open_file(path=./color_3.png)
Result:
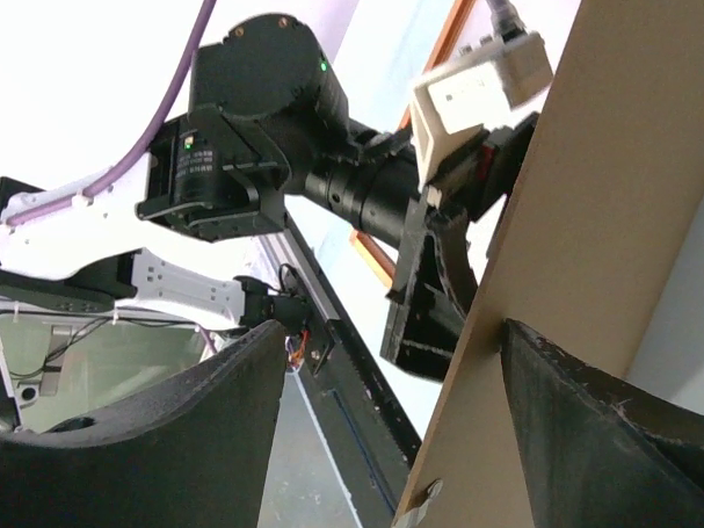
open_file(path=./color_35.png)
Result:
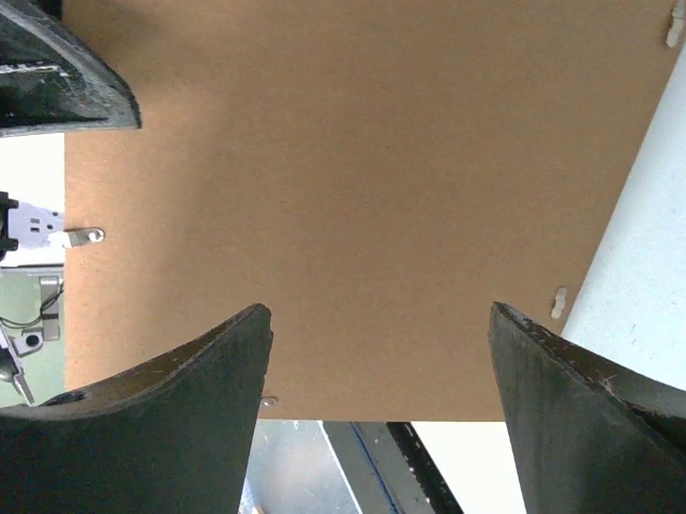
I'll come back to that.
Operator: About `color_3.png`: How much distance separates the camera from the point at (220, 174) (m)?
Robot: 0.30
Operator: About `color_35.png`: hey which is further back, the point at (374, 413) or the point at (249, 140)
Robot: point at (374, 413)
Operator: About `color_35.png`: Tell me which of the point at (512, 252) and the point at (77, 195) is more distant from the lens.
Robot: point at (512, 252)
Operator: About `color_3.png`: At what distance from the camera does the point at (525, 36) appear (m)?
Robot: 0.20
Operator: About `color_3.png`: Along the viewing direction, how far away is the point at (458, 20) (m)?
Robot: 0.59
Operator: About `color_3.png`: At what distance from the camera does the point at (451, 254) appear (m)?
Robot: 0.21
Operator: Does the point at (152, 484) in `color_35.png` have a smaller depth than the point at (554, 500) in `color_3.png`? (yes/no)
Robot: Yes
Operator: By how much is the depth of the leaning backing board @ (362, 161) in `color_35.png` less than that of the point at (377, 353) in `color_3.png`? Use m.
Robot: 0.41
